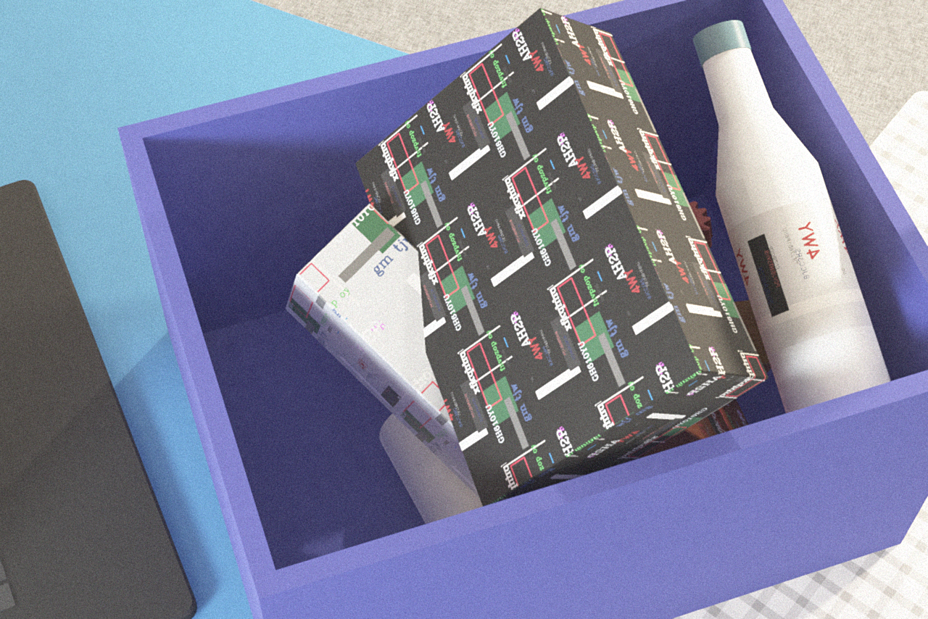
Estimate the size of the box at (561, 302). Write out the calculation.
True size ≈ 22.7 cm
Edges: (458, 76), (634, 460)
Apparent size = √((634 − 458)² + (460 − 76)²) = 422 px
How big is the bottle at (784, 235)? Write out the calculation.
True size ≈ 22.5 cm
Edges: (714, 24), (838, 396)
Apparent size = √((838 − 714)² + (396 − 24)²) = 392 px
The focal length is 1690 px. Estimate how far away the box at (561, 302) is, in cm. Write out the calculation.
Distance from the camera = focal length × true size / apparent size = 1690 × 22.7 / 422 = 90.9 cm
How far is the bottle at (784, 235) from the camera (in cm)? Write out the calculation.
Distance from the camera = focal length × true size / apparent size = 1690 × 22.5 / 392 = 97.0 cm
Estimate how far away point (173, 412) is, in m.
1.112
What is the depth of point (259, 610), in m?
0.847
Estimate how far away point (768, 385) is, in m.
1.127
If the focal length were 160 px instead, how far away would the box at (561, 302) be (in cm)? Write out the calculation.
Distance from the camera = focal length × true size / apparent size = 160 × 22.7 / 422 = 8.6 cm
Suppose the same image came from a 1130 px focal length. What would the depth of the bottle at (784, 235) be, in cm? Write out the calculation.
Distance from the camera = focal length × true size / apparent size = 1130 × 22.5 / 392 = 64.9 cm
